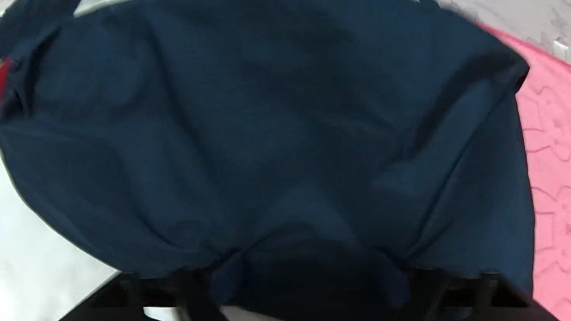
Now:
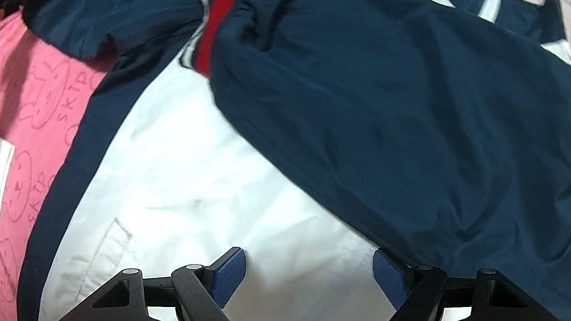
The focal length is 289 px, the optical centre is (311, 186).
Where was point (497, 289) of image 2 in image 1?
on the gripper
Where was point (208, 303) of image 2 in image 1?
on the gripper
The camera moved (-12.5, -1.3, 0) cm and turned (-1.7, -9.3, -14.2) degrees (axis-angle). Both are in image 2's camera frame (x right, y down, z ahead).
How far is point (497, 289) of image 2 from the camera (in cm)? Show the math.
Match in image 1: it moves with the camera, so can't triangulate
Depth by eye ≈ 7.3 cm
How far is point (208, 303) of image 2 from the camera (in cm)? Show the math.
Match in image 1: it moves with the camera, so can't triangulate
Depth by eye ≈ 7.0 cm
